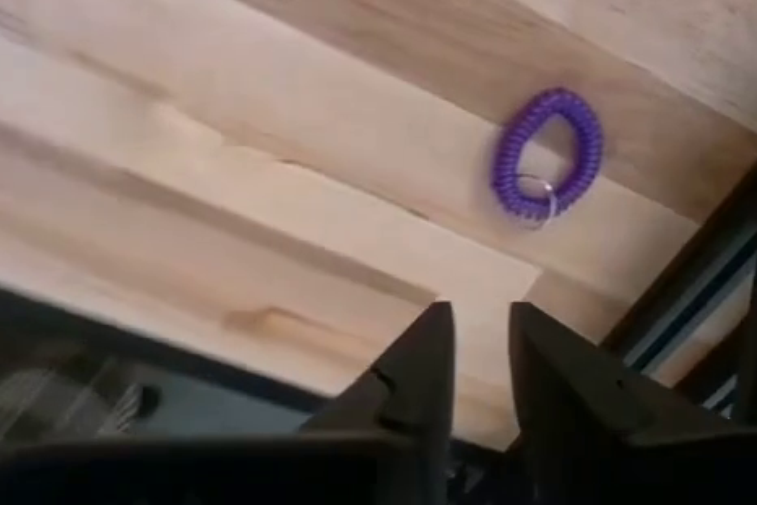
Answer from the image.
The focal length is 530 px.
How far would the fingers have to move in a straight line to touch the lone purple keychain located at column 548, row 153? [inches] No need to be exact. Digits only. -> 5
